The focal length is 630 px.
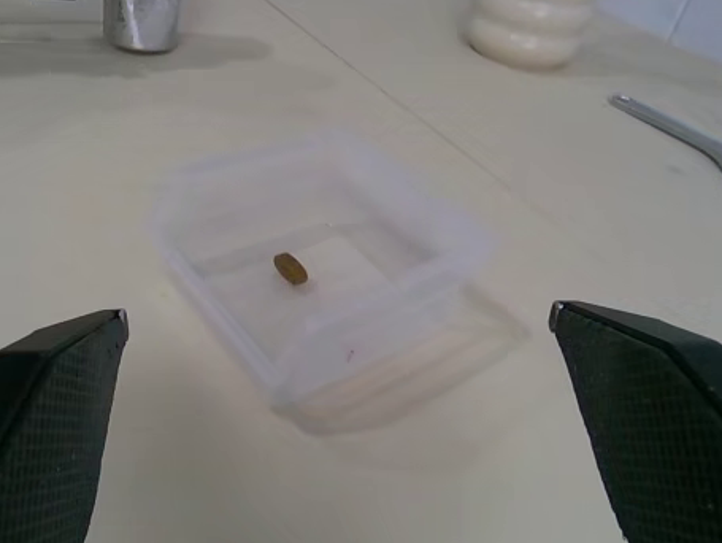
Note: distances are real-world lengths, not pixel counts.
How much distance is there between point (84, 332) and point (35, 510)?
0.025 meters

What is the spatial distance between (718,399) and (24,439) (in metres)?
0.074

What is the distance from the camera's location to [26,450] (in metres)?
0.062

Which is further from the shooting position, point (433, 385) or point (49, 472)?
point (433, 385)

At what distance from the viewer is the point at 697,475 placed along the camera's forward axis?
2.85 inches

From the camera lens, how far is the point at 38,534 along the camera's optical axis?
0.064m

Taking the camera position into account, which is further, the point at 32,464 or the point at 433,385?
the point at 433,385

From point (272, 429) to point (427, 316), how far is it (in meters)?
0.098

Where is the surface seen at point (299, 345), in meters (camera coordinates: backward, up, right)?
(-0.251, -0.029, -0.026)

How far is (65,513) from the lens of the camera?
0.072 m

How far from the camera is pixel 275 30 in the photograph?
1.765 ft

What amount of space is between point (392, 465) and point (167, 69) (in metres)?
0.337

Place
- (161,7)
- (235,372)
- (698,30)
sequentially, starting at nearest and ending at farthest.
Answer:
(235,372) < (161,7) < (698,30)

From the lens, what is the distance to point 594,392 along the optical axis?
95 millimetres

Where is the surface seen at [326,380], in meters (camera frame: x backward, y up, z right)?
(-0.247, -0.042, -0.014)

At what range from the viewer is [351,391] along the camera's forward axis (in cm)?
24.7

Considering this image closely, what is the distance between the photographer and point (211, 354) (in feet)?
0.794

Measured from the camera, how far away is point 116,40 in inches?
16.78

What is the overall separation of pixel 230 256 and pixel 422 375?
4.09 inches

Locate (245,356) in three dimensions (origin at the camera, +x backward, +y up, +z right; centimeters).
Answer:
(-23.4, -3.2, -4.4)

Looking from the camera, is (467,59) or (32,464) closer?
(32,464)

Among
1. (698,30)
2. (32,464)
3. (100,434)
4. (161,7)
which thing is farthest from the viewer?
(698,30)
